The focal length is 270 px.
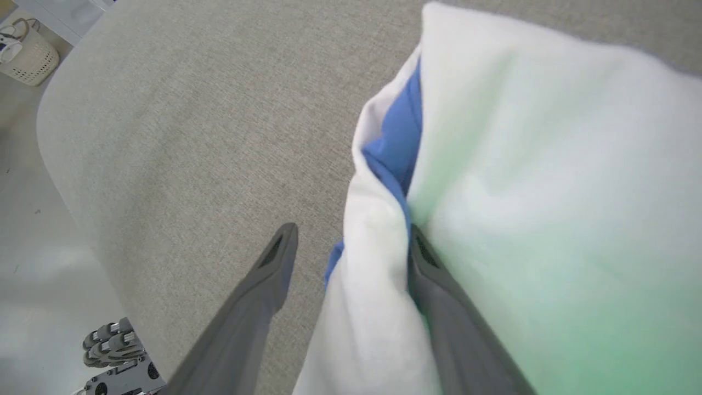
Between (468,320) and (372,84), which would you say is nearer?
(468,320)

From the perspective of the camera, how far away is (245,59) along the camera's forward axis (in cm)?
18.5

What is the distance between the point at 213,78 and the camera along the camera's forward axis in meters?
0.191

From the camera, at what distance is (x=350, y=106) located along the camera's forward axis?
0.145 meters

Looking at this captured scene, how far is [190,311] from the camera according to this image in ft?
0.485

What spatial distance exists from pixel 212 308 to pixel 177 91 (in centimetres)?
16.1

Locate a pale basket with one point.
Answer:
[28, 55]

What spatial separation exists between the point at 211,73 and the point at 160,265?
0.135 meters

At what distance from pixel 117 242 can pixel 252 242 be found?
0.123 metres

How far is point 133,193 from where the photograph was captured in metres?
0.194

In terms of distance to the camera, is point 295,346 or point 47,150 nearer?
point 295,346

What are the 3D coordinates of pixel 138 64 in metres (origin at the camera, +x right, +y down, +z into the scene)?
(-0.188, -0.119, 0.238)

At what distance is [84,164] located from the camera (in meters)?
0.232

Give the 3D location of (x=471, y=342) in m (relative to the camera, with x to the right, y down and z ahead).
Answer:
(0.028, 0.033, 0.061)

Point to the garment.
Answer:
(548, 164)

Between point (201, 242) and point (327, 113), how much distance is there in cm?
10.3

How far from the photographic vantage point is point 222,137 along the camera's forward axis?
0.563 ft

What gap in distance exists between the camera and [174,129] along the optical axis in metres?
0.191

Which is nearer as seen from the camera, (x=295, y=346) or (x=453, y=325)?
(x=453, y=325)
